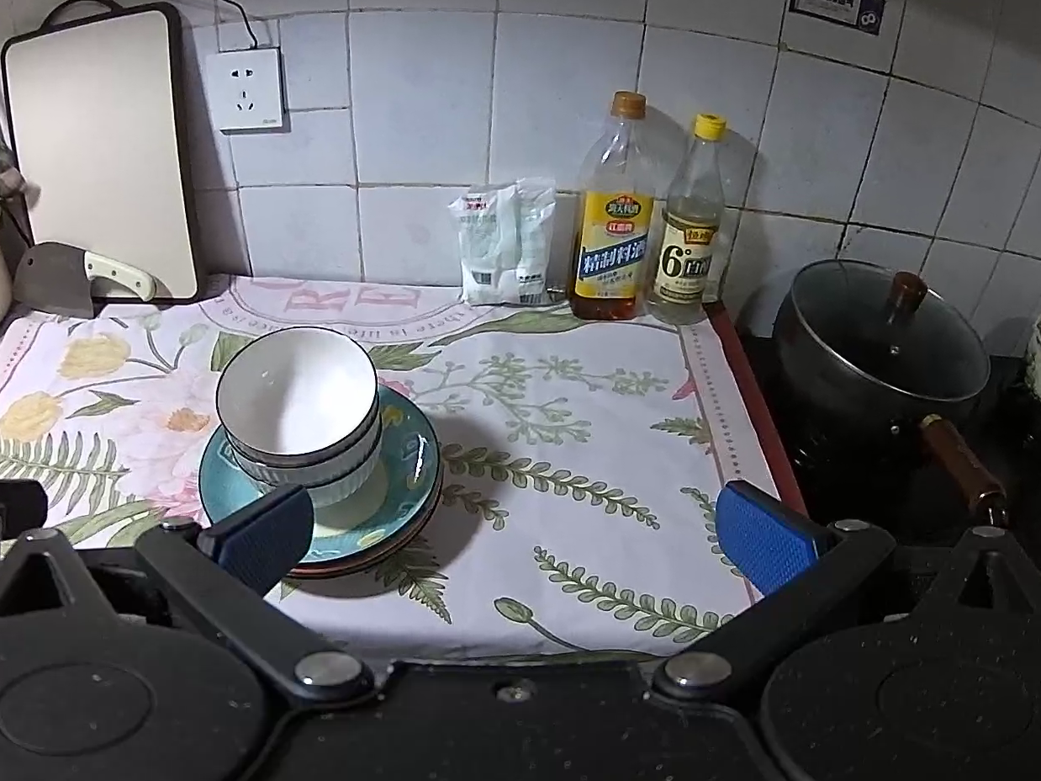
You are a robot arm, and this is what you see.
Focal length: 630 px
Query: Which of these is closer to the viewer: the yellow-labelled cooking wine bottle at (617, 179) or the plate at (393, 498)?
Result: plate
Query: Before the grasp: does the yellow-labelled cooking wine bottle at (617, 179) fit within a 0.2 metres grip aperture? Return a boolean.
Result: true
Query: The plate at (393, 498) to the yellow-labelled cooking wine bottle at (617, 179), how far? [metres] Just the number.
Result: 0.382
